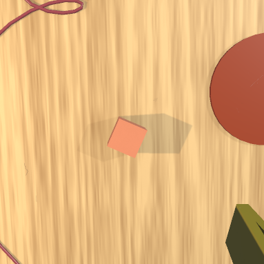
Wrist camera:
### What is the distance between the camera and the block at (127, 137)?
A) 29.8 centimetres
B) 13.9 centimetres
A) 29.8 centimetres

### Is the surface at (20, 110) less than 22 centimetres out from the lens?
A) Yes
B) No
B) No

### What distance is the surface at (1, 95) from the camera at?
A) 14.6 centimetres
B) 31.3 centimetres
B) 31.3 centimetres

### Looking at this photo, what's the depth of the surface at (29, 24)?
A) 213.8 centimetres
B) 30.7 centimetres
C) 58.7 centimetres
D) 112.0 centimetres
B) 30.7 centimetres

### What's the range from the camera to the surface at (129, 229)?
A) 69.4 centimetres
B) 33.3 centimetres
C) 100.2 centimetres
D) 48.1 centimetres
B) 33.3 centimetres

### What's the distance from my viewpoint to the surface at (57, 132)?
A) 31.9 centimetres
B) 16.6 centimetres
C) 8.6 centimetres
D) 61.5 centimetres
A) 31.9 centimetres

